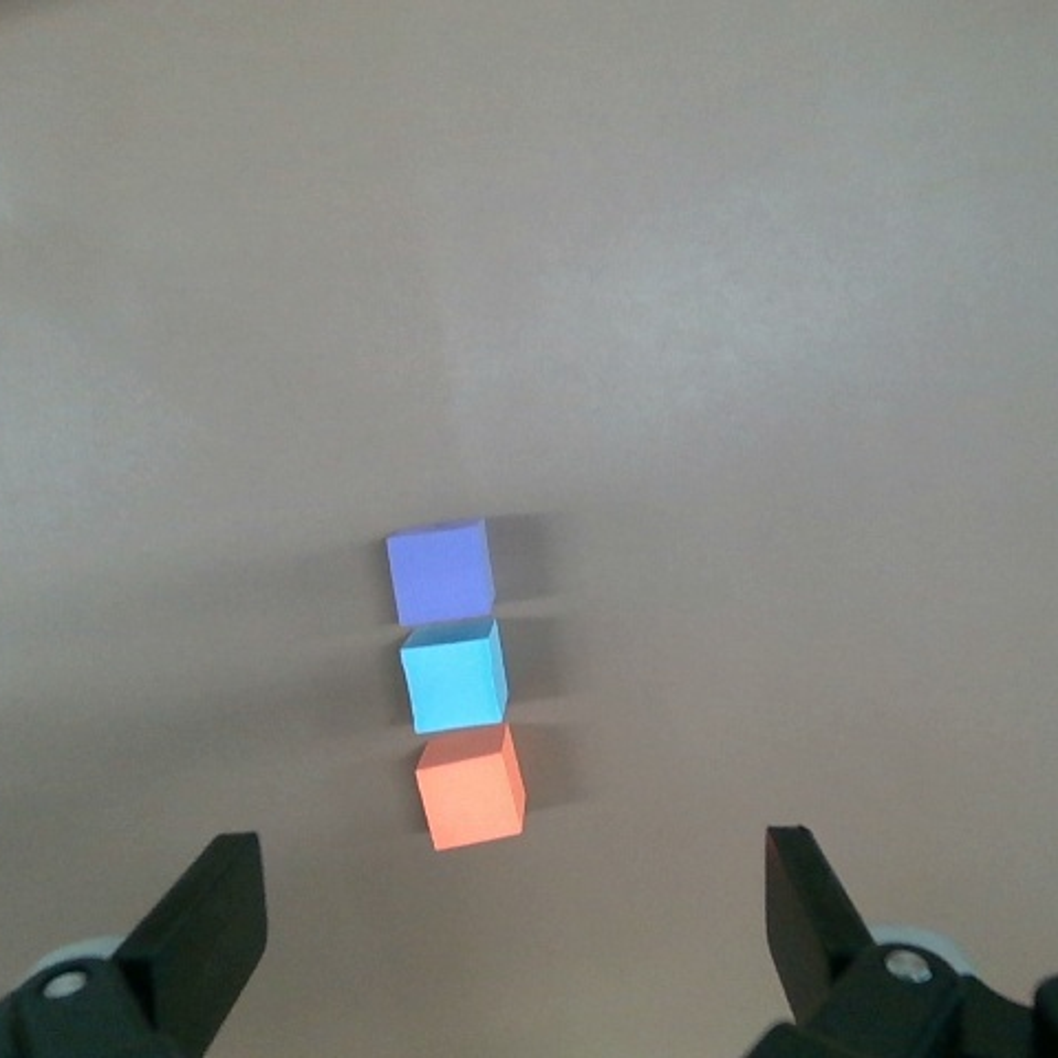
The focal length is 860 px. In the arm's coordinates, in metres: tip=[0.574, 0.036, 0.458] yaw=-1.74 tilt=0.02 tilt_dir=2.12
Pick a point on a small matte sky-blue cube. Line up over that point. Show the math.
Small matte sky-blue cube: pixel (457, 677)
Spot straight below the gripper: (561, 532)
Offset right in the image ≈ -0.071 m
Offset up in the image ≈ -0.090 m
Image right, in the arm's axes = (cos(yaw), sin(yaw)) = (cos(-1.74), sin(-1.74)) = (-0.168, -0.986)
Image up, in the arm's axes = (-sin(yaw), cos(yaw)) = (0.986, -0.168)
Move = offset right × image right + offset up × image up = -0.071 × (-0.168, -0.986) + (-0.090) × (0.986, -0.168) = (-0.077, 0.085) m
Goal = tip + move = (0.574, 0.036) + (-0.077, 0.085) = (0.497, 0.121) m
Length of the move = √((-0.077)² + 0.085²) = 0.115 m
Lined up already (within 0.02 m)? 0.115 ≥ 0.02, so no
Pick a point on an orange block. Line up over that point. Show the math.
Orange block: pixel (466, 772)
Spot straight below the gripper: (561, 532)
Offset right in the image ≈ -0.066 m
Offset up in the image ≈ -0.158 m
Image right, in the arm's axes = (cos(yaw), sin(yaw)) = (cos(-1.74), sin(-1.74)) = (-0.168, -0.986)
Image up, in the arm's axes = (-sin(yaw), cos(yaw)) = (0.986, -0.168)
Move = offset right × image right + offset up × image up = -0.066 × (-0.168, -0.986) + (-0.158) × (0.986, -0.168) = (-0.145, 0.092) m
Goal = tip + move = (0.574, 0.036) + (-0.145, 0.092) = (0.429, 0.128) m
Length of the move = √((-0.145)² + 0.092²) = 0.172 m
Lined up already (within 0.02 m)? 0.172 ≥ 0.02, so no
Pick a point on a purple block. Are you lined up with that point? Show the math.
Purple block: pixel (441, 574)
Spot straight below the gripper: (561, 532)
Offset right in the image ≈ -0.078 m
Offset up in the image ≈ -0.018 m
Image right, in the arm's axes = (cos(yaw), sin(yaw)) = (cos(-1.74), sin(-1.74)) = (-0.168, -0.986)
Image up, in the arm's axes = (-sin(yaw), cos(yaw)) = (0.986, -0.168)
Move = offset right × image right + offset up × image up = -0.078 × (-0.168, -0.986) + (-0.018) × (0.986, -0.168) = (-0.005, 0.080) m
Goal = tip + move = (0.574, 0.036) + (-0.005, 0.080) = (0.569, 0.116) m
Length of the move = √((-0.005)² + 0.080²) = 0.080 m
Lined up (within 0.02 m)? 0.080 ≥ 0.02, so no
